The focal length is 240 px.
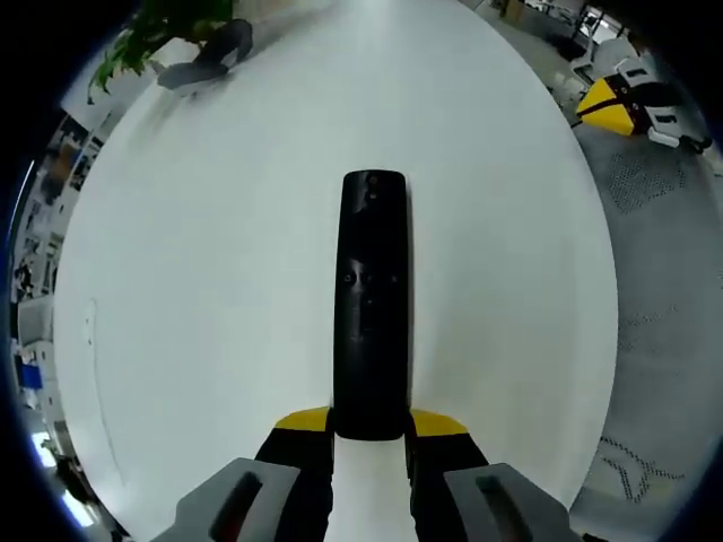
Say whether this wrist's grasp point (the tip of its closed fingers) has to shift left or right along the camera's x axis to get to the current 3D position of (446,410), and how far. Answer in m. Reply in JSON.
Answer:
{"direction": "right", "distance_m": 0.045}

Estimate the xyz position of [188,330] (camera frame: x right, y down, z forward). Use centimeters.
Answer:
(-13.6, 3.0, 13.4)

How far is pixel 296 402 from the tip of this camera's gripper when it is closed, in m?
0.046

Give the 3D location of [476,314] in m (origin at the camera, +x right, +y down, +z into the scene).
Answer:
(0.059, 0.015, 0.128)

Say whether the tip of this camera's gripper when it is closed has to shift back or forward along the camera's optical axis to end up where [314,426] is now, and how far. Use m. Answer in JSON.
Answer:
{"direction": "back", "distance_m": 0.043}

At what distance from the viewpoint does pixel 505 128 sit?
149 mm

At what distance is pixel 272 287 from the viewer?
13.6 centimetres

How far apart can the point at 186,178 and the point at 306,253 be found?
6.34 inches

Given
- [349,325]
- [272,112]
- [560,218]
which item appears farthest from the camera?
[272,112]

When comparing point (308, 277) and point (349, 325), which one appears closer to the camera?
point (349, 325)

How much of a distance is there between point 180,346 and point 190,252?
0.072 m

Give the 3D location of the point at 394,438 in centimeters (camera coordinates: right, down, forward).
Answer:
(1.1, 7.6, 10.4)

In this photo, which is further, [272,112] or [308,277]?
[272,112]

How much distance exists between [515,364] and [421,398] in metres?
0.062

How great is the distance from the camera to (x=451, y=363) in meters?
0.125

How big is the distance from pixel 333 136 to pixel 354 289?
0.123 meters

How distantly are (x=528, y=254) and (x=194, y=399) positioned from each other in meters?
0.256

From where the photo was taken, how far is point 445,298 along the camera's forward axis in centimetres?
13.1

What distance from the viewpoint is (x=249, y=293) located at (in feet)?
0.447

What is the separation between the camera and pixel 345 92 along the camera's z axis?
16.1cm

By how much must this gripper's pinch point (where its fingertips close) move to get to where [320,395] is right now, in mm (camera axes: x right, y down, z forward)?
(-28, 11, 1)

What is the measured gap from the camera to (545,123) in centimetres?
15.0

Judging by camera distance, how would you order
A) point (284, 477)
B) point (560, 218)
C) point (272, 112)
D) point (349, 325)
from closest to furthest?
point (284, 477) < point (349, 325) < point (560, 218) < point (272, 112)

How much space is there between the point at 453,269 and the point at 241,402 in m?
0.158

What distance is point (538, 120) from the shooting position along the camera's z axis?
5.95 inches

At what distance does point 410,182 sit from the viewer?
0.467 feet
